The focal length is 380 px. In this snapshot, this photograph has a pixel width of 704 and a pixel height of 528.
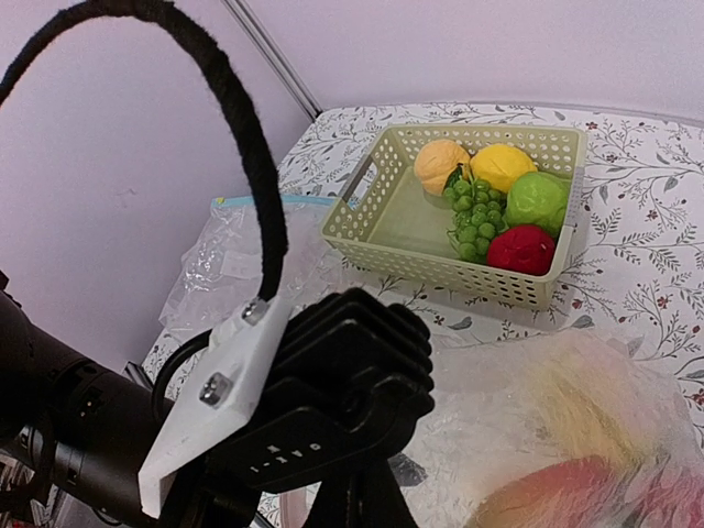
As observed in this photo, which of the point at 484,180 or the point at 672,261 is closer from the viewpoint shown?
the point at 672,261

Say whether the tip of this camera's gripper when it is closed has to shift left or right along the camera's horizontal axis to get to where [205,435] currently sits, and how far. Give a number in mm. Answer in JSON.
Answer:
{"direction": "left", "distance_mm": 30}

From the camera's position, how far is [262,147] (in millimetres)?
76

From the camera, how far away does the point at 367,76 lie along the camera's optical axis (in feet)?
2.312

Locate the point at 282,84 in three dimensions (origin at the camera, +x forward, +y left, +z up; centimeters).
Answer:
(82.3, 17.3, 42.8)

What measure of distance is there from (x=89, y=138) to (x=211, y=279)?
1.178ft

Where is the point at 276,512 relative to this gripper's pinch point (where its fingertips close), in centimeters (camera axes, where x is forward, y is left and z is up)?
(27.3, 9.2, -24.0)

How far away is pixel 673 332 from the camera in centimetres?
27.0

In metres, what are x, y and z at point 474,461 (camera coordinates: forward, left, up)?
(0.310, -0.115, -0.189)

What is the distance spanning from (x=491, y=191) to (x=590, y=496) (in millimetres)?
345

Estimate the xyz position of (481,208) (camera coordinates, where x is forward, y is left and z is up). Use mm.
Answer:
(411, -146, 62)

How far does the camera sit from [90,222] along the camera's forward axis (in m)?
0.570

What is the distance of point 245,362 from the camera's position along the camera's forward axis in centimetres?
6.8

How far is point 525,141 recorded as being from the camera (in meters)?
0.417

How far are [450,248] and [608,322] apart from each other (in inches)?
8.42

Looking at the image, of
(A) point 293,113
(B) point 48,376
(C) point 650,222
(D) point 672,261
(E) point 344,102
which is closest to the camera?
(B) point 48,376

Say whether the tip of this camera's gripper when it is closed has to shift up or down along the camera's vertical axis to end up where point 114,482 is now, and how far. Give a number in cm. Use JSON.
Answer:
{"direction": "down", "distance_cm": 2.0}

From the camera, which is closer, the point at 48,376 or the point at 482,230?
the point at 48,376

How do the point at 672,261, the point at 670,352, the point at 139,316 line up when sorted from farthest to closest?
1. the point at 139,316
2. the point at 672,261
3. the point at 670,352

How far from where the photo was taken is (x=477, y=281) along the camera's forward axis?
36.7cm

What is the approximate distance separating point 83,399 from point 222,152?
2.416 feet

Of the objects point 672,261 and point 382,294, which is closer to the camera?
point 672,261

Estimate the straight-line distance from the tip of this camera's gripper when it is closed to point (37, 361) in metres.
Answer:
0.116

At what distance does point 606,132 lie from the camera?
1.416 feet

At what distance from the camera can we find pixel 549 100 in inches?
20.49

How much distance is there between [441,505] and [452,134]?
44.4cm

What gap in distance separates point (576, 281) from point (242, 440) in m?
0.392
